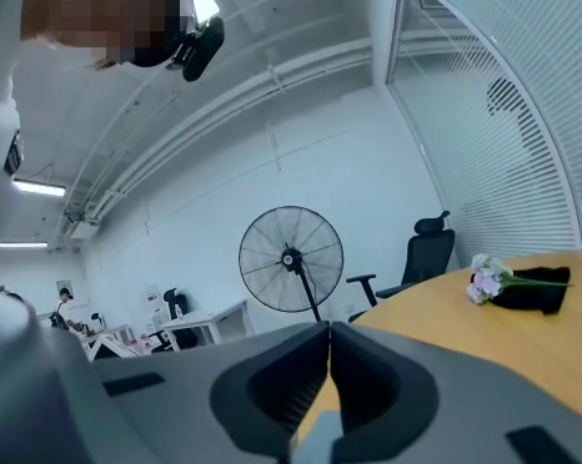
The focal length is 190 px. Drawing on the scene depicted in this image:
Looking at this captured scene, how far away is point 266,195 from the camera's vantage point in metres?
2.10

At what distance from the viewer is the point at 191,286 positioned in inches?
96.47

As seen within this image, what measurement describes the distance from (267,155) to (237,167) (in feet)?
1.36

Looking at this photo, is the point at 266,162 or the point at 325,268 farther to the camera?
the point at 266,162

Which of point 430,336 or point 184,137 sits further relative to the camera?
point 184,137

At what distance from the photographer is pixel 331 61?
148.1cm

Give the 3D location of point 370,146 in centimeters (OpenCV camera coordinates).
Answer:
(79.4, -90.0, 170.8)

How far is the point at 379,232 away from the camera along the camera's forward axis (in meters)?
1.66

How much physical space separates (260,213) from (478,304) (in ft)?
6.61

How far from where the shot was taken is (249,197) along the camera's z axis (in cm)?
217.5

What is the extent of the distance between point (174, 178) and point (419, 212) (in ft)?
10.71

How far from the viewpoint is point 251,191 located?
2168 millimetres

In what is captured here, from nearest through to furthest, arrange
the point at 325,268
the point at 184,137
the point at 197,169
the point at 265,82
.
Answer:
the point at 325,268 < the point at 265,82 < the point at 184,137 < the point at 197,169

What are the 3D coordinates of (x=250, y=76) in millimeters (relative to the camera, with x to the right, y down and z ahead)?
(-623, -2002, 2055)

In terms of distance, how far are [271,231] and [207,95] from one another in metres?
2.29

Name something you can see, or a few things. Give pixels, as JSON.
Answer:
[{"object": "notebook", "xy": [314, 458]}]

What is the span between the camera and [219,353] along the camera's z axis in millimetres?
79

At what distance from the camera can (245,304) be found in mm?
2155
